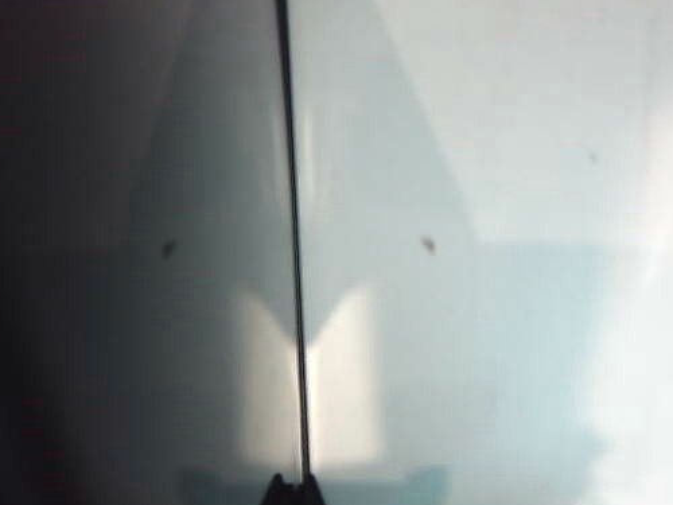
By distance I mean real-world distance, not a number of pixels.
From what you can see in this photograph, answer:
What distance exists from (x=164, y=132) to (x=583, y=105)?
0.062 meters

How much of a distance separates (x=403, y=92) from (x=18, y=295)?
0.248 ft

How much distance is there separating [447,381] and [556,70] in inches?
2.46

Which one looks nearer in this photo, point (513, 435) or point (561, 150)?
point (561, 150)

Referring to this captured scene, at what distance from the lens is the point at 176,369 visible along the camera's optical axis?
120 mm

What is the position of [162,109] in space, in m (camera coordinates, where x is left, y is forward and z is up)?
(0.026, 0.092, 0.021)

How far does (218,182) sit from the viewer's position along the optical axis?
0.324 ft

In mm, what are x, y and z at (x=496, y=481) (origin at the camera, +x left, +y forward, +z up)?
(-36, 138, -52)

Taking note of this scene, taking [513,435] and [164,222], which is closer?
[164,222]

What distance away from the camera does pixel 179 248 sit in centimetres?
10.6

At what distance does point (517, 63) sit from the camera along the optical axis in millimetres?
86

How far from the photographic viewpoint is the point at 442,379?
12.1 cm

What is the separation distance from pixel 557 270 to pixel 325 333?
0.043m

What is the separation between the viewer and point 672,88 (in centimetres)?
8.8

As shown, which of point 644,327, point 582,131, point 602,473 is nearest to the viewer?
point 582,131

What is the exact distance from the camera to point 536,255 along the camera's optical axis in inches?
4.10

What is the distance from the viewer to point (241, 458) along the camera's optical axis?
0.442 feet

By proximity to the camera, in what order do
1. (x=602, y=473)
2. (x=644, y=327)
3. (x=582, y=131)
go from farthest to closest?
(x=602, y=473) > (x=644, y=327) > (x=582, y=131)

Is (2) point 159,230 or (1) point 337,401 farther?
(1) point 337,401

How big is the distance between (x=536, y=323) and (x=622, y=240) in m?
0.021

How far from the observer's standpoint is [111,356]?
118mm

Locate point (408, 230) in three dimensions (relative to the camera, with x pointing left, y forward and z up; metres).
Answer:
(-0.012, 0.102, 0.004)

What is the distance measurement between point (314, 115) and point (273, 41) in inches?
0.47
